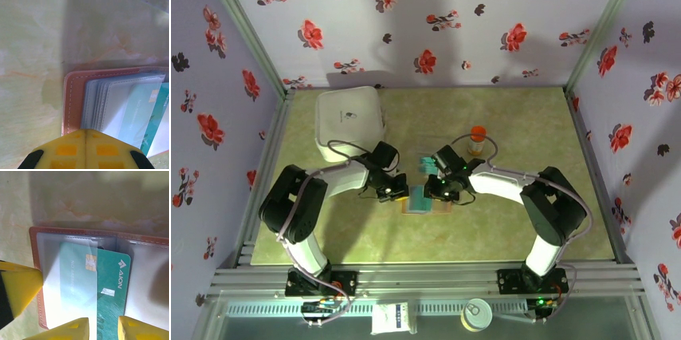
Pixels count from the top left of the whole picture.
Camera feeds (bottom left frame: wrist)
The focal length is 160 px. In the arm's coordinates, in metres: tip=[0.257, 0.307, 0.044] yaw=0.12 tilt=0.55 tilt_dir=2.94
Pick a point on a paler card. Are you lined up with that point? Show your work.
Paler card: at (75, 280)
Where the gripper would land: (116, 310)
Gap right in the picture ≈ -0.033 m
Gap up in the picture ≈ 0.016 m
Picture right, in the arm's axes = (cos(yaw), sin(yaw)) = (cos(0.12), sin(0.12)) = (0.993, 0.120)
Picture up, in the arm's axes = (-sin(yaw), cos(yaw)) = (-0.120, 0.993)
Move = gap right · picture right + gap up · picture up = -0.033 · (0.993, 0.120) + 0.016 · (-0.120, 0.993) = (-0.035, 0.012) m
New position = tip + move = (0.257, 0.307) + (-0.035, 0.012) = (0.222, 0.319) m
Distance to move = √((-0.035)² + 0.012²) = 0.037 m
Lined up (within 0.02 m)? 0.037 ≥ 0.02, so no
